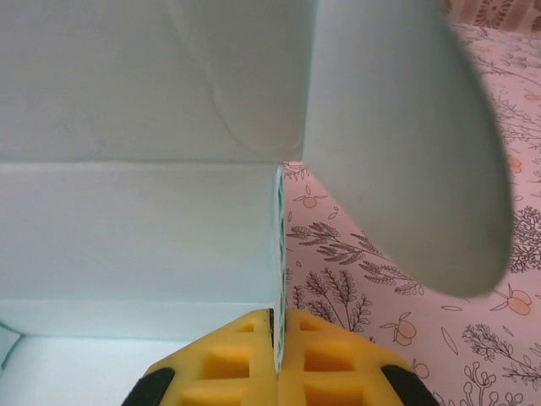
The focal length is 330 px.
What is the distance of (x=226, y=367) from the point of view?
7.2 cm

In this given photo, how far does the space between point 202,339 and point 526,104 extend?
0.35 meters

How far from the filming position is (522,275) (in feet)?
0.63

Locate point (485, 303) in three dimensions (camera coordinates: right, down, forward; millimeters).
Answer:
(119, 56, 183)

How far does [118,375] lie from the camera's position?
0.16 m

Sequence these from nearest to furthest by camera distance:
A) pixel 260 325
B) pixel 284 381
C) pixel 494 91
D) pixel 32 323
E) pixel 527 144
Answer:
1. pixel 284 381
2. pixel 260 325
3. pixel 32 323
4. pixel 527 144
5. pixel 494 91

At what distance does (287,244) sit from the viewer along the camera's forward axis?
0.21 meters

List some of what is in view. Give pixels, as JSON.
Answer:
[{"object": "teal paper box", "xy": [128, 220]}]

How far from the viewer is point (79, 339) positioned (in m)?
0.17

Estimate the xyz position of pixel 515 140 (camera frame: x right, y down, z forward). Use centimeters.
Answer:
(19.6, -5.0, 26.5)

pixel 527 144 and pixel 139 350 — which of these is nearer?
pixel 139 350

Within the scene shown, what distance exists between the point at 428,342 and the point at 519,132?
0.21m

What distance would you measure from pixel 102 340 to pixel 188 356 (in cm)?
13.4

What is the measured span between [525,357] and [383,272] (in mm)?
78

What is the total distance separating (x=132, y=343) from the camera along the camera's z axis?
170mm

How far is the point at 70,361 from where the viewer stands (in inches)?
6.54

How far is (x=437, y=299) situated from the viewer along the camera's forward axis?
0.609ft

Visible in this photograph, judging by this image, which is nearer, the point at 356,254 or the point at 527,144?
the point at 356,254
